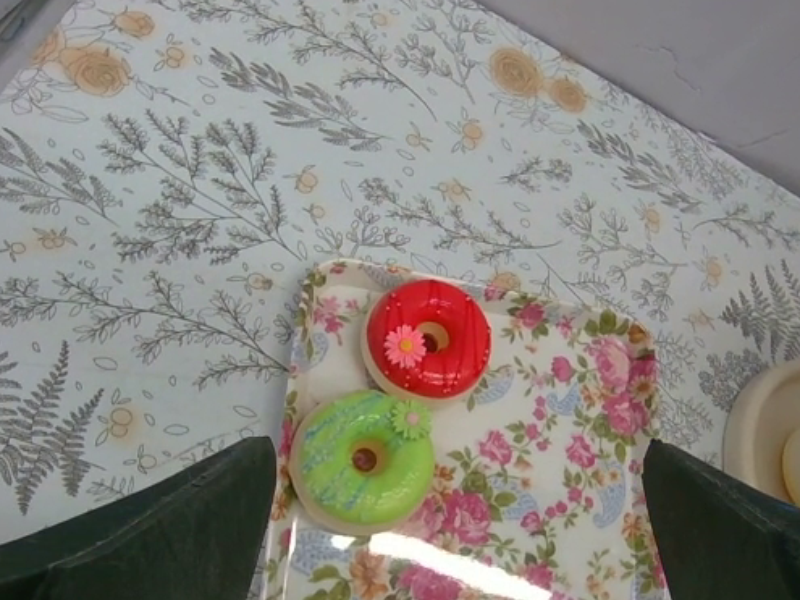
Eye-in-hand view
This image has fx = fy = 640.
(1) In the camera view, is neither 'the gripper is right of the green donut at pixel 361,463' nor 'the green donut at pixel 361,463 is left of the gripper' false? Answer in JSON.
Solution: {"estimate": "yes"}
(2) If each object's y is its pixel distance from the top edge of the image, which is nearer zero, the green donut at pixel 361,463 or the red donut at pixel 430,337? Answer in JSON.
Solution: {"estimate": "the red donut"}
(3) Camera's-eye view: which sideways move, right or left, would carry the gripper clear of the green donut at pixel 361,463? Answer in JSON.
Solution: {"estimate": "right"}
